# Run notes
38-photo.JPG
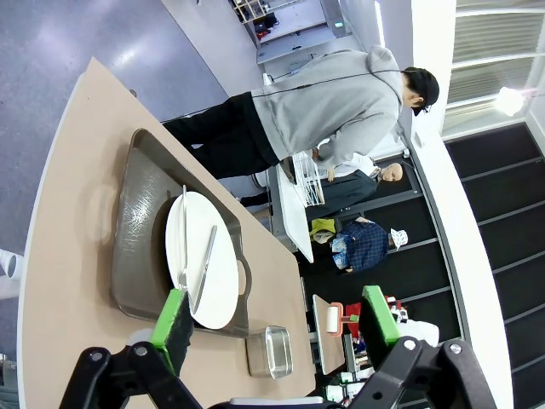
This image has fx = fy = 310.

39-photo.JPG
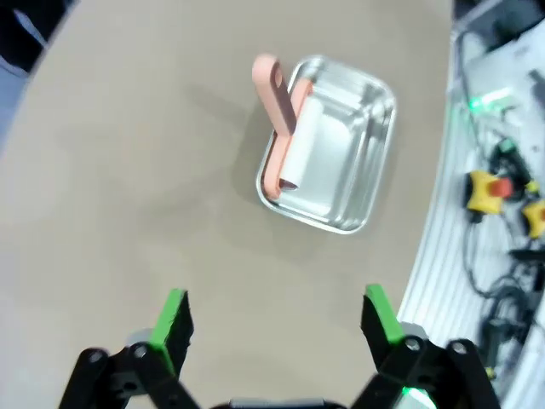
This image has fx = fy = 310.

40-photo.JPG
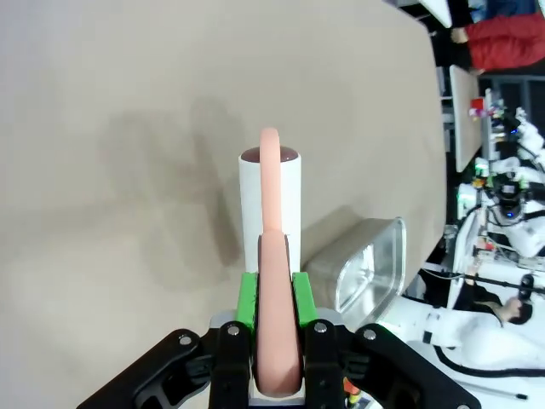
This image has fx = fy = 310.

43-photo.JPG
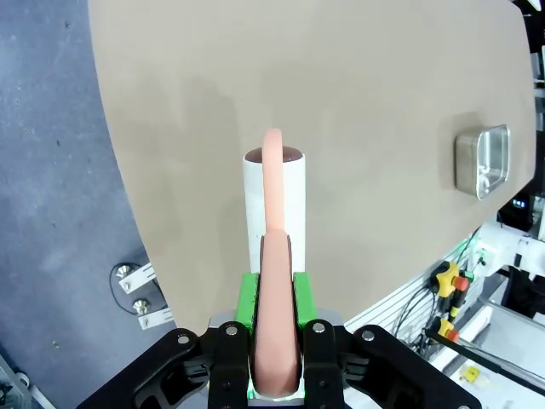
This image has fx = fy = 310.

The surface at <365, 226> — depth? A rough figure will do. Depth: 0.4 m.
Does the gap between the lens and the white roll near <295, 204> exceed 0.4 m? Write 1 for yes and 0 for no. 0
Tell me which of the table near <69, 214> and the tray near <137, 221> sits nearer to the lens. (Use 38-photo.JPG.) The table is closer to the camera.
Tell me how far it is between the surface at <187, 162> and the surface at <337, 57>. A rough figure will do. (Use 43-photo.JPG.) About 0.2 m apart.
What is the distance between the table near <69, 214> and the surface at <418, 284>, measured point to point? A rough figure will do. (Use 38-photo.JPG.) I'd say 3.9 m.
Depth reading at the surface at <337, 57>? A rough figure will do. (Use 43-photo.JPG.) Maybe 0.3 m.
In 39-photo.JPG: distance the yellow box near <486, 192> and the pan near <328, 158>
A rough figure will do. 0.4 m
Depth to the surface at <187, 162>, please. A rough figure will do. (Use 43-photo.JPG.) The surface at <187, 162> sits about 0.3 m away.
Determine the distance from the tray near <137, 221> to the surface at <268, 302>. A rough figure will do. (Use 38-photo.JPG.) I'd say 0.6 m.
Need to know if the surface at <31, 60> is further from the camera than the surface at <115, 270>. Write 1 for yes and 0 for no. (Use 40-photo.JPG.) 0
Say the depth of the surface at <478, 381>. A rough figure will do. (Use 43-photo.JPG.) 1.1 m, roughly.
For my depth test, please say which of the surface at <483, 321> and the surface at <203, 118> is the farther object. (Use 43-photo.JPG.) The surface at <483, 321> is more distant.
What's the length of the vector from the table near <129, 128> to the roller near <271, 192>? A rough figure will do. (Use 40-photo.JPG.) Close to 0.1 m.
